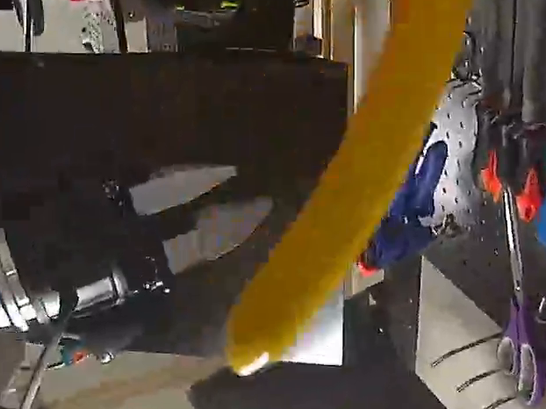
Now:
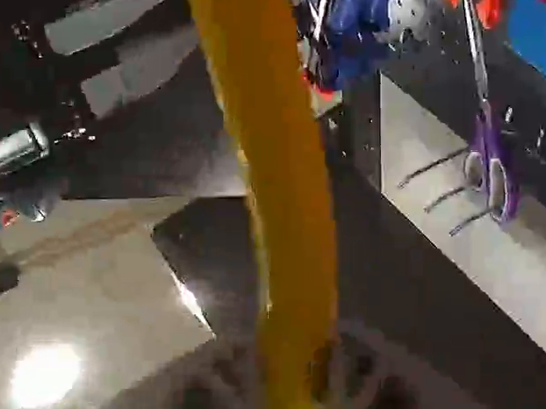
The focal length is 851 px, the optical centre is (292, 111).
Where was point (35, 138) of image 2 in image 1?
[115, 286]
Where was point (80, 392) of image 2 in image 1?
out of view
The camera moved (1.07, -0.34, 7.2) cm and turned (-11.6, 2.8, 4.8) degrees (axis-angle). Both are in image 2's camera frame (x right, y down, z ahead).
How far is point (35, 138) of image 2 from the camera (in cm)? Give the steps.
Same point in image 1: (115, 286)
Lens distortion: small
Corrected for the turn = (115, 286) rotated by (11.6, -2.8, -4.8) degrees = (84, 128)
Parallax in x = 84 − 35 = 49 px
Pixels from centre = 84 − 292 = -208 px
Depth = (focal length × move right − pixels from centre × move ahead) ÷ parallax = (851 × 1.07 − (-208) × 7.2) ÷ 49 = (910.57 − (-1497.6)) ÷ 49 = 2408.17 ÷ 49 = 49.1 cm
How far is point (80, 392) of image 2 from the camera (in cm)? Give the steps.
Same point in image 1: out of view, so can't triangulate
Depth by eye ≈ 247.4 cm
